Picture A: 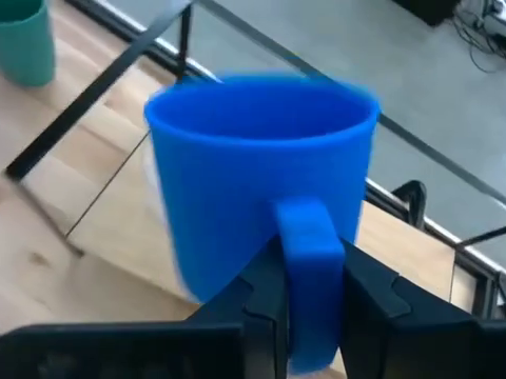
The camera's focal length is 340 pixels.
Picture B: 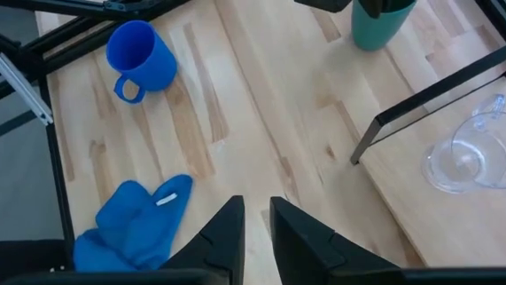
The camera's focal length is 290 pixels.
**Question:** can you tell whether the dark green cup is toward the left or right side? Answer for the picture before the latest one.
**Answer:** left

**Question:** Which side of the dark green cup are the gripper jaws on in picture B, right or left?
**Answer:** left

